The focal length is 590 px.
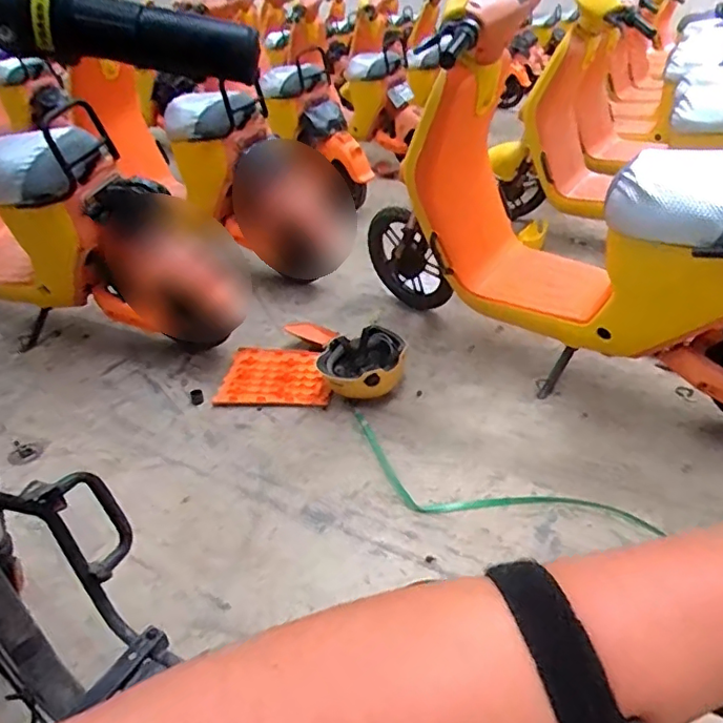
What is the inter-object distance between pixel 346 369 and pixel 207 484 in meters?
0.500

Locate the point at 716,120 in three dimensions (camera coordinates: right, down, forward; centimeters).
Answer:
(122.3, -83.2, 204.6)

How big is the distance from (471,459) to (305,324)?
2.577ft

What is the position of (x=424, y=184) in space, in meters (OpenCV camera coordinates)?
(0.173, -0.490, 1.642)

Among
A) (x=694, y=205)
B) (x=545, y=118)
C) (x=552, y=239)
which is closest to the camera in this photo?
(x=694, y=205)

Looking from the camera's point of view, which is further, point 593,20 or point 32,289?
point 593,20

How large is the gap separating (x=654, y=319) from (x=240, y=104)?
1.466 m

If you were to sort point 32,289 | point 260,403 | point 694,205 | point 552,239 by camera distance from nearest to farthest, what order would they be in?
point 694,205 → point 260,403 → point 32,289 → point 552,239

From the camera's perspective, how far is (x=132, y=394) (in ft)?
5.400

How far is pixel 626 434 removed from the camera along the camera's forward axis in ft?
5.115

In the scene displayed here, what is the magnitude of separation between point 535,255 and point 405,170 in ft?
1.553

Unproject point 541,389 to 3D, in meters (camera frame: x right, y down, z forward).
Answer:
(0.511, 0.079, 1.683)

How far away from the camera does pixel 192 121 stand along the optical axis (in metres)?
2.017

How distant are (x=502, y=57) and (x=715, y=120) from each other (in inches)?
43.09

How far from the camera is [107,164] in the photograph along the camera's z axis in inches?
63.09

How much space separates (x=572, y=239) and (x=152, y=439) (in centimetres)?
208.1

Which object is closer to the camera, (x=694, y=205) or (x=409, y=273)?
(x=694, y=205)

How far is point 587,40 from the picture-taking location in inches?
85.60

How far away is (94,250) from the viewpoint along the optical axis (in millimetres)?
1747

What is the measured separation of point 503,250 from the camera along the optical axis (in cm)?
178.5

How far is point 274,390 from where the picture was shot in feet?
5.534

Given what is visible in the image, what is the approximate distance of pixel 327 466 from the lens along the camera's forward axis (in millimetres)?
1446

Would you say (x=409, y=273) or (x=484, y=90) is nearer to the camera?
(x=484, y=90)
